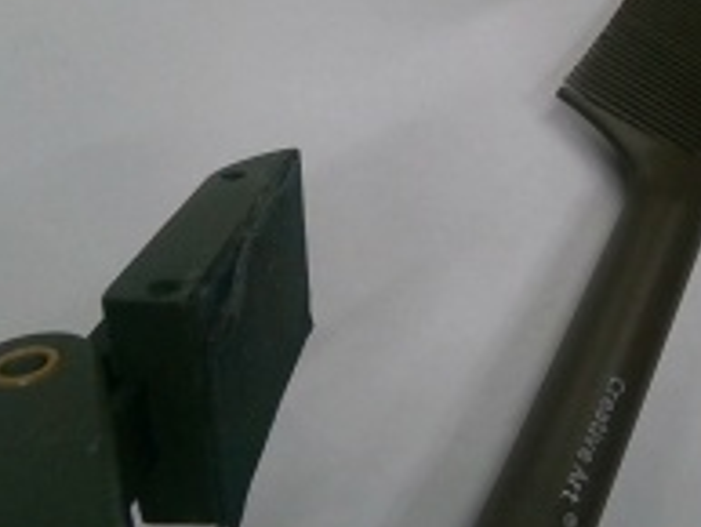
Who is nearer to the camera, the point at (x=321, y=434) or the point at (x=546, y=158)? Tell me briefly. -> I'd say the point at (x=321, y=434).
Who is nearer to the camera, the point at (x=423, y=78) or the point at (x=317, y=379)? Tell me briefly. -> I'd say the point at (x=317, y=379).
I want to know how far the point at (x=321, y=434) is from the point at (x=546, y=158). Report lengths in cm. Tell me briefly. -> That's roughly 8 centimeters.
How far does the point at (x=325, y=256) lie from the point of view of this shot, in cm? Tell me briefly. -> Looks like 16 centimeters.
